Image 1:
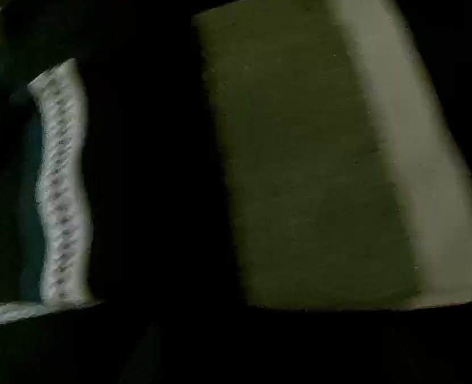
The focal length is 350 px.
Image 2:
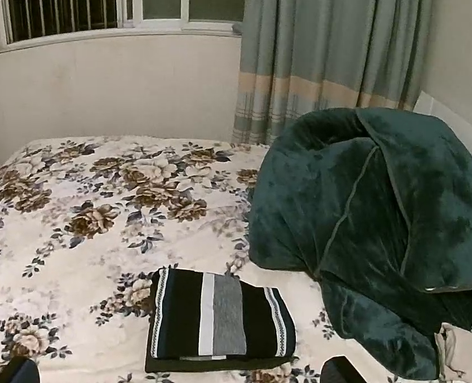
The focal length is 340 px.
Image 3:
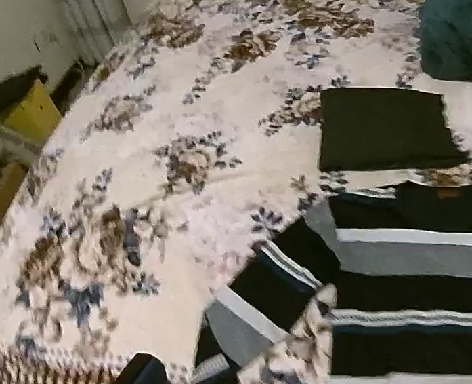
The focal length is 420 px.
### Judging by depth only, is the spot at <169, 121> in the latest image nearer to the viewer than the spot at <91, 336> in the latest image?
no

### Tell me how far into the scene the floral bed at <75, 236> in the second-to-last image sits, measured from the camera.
About 96.5cm from the camera.

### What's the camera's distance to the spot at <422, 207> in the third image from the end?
Its depth is about 11.1cm.

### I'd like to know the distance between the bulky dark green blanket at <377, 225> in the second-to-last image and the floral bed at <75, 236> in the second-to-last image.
The distance is about 88.8cm.

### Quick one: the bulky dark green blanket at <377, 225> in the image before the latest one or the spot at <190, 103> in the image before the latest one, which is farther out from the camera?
That's the spot at <190, 103> in the image before the latest one.

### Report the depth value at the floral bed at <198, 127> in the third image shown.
106.5cm from the camera.

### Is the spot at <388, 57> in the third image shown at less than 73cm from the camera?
no

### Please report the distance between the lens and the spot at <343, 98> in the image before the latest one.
Somewhere near 162.0cm.

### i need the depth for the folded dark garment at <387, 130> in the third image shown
Roughly 87.8cm from the viewpoint.

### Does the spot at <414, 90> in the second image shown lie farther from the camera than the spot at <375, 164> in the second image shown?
yes

